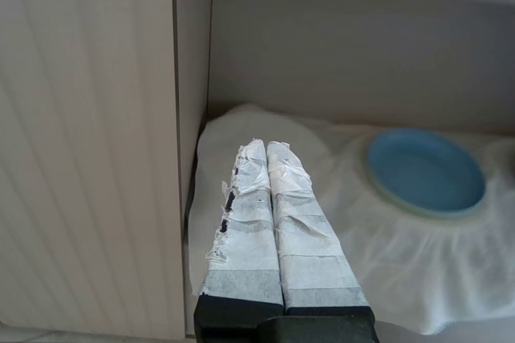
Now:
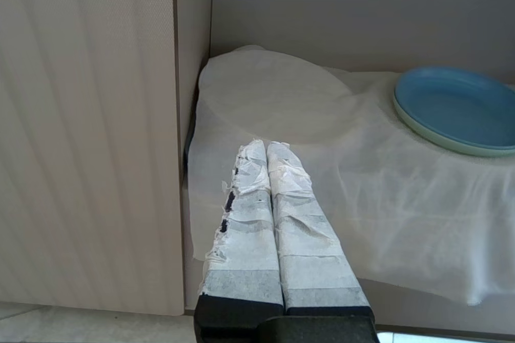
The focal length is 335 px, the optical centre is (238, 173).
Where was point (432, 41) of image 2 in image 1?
[404, 99]
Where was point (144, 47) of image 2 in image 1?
[155, 156]
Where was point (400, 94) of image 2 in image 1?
[371, 157]
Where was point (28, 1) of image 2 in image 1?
[68, 127]
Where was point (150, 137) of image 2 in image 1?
[159, 213]
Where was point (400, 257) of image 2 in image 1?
[368, 299]
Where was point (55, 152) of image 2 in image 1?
[80, 221]
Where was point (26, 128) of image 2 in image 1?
[58, 205]
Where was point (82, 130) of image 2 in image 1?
[104, 207]
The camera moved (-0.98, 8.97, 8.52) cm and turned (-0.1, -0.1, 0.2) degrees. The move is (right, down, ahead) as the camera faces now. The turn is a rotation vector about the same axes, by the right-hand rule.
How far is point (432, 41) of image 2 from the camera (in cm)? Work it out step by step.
In image 1: (404, 99)
Lens distortion: small
Corrected for the turn = (404, 99) rotated by (0.1, 0.1, -0.2) degrees = (405, 98)
Parallax in y = 98 − 41 = 57 px
Pixels from centre = 98 − 173 = -75 px
Depth = (focal length × move down − pixels from centre × move ahead) / parallax = (335 × 8.97 − (-75) × 8.52) / 57 = (3004.95 − (-639)) / 57 = 3643.95 / 57 = 63.9 cm
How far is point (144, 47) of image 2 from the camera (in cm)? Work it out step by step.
In image 1: (155, 156)
Lens distortion: small
Corrected for the turn = (155, 156) rotated by (0.1, 0.1, -0.2) degrees = (156, 156)
Parallax in y = 156 − 47 = 109 px
Pixels from centre = 156 − 173 = -17 px
Depth = (focal length × move down − pixels from centre × move ahead) / parallax = (335 × 8.97 − (-17) × 8.52) / 109 = (3004.95 − (-144.84)) / 109 = 3149.79 / 109 = 28.9 cm
